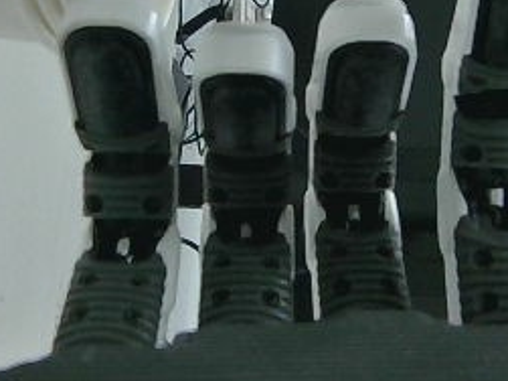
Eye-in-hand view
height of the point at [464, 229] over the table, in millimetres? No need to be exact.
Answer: roughly 211 millimetres
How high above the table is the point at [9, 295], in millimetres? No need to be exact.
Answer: roughly 0 millimetres
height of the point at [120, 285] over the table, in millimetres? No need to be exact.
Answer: roughly 152 millimetres
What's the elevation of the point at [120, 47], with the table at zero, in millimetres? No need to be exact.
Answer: roughly 154 millimetres
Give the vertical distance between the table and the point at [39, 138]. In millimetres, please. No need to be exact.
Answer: roughly 0 millimetres
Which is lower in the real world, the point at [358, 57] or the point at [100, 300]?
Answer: the point at [100, 300]
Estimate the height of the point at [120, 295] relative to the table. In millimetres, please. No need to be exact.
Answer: roughly 152 millimetres
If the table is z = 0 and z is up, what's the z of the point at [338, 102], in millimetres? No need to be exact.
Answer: roughly 185 millimetres
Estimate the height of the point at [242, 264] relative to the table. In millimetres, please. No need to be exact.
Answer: roughly 169 millimetres
